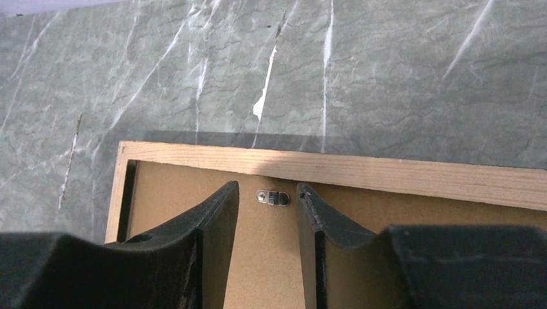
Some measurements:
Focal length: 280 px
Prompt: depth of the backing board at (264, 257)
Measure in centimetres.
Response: 16.4 cm.

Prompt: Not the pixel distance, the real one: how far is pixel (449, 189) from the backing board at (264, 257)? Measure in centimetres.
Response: 10.4 cm.

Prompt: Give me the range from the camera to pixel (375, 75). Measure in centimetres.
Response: 15.4 cm.

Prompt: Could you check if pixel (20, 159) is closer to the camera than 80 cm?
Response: Yep.

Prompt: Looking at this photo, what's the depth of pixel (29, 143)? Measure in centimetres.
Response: 34.2 cm.

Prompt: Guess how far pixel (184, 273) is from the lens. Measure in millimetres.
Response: 65 mm.

